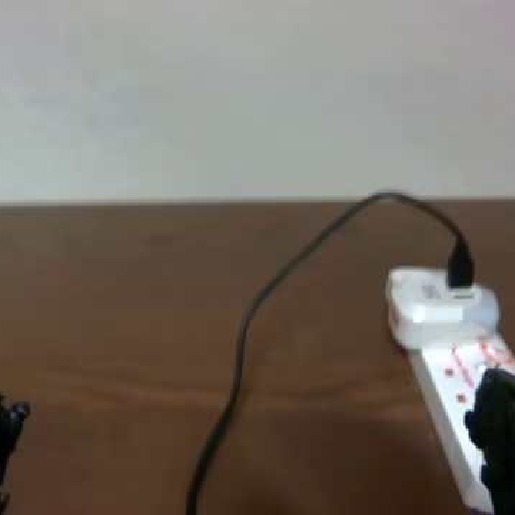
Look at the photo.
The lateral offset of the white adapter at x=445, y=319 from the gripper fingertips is 15.0 centimetres to the right.
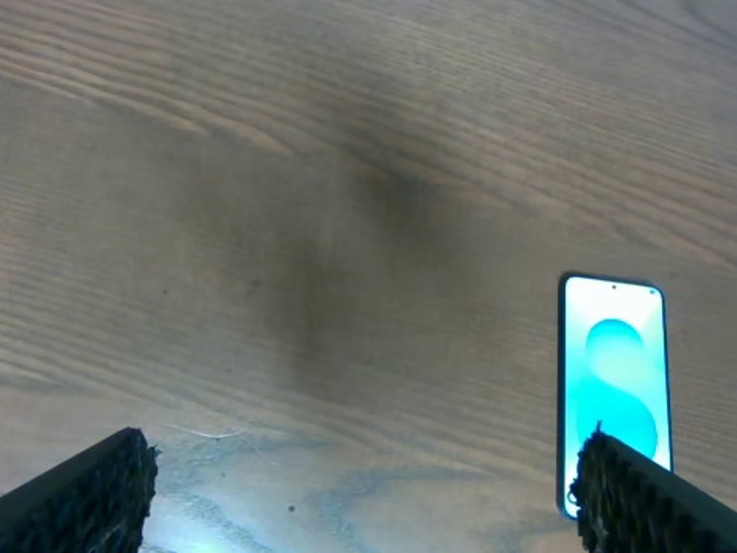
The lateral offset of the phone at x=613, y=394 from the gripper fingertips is 16.3 centimetres to the right.
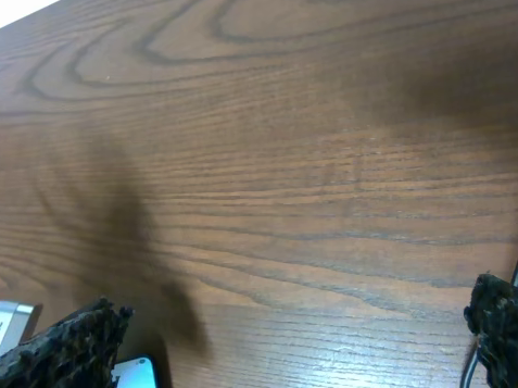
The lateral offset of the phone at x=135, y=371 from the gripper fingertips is 12.3 centimetres to the left.
